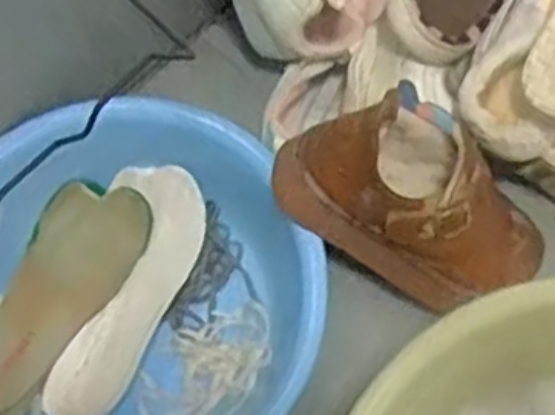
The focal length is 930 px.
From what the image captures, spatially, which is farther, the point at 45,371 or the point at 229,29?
the point at 229,29

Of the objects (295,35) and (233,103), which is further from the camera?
(233,103)

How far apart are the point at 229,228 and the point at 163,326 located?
104 mm

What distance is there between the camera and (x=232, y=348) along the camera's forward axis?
0.811 metres

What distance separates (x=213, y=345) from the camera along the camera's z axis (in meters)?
0.813

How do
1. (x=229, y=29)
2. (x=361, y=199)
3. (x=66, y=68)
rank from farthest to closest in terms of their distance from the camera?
(x=229, y=29) > (x=66, y=68) > (x=361, y=199)

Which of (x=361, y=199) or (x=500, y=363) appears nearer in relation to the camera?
(x=361, y=199)

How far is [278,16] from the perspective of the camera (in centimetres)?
77.9

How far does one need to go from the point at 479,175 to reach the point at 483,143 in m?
0.035

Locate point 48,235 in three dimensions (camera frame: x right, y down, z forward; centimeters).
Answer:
(-20.0, 2.4, 84.1)

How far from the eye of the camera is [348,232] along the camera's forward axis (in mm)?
717

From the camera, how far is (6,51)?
74.3 centimetres

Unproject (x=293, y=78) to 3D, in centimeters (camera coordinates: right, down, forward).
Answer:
(1.4, -11.4, 82.5)

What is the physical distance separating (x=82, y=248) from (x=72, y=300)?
0.152 feet

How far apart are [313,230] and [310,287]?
0.049m

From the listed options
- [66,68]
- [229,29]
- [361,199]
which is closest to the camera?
[361,199]

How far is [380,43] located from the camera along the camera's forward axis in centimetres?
83.7

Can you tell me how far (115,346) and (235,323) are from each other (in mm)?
103

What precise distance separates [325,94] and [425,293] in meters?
0.242

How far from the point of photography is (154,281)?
0.814 meters

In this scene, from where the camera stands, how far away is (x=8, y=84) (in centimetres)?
76.9

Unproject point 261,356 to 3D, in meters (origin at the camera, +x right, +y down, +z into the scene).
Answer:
(-0.013, 0.126, 0.803)

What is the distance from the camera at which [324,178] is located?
704 mm
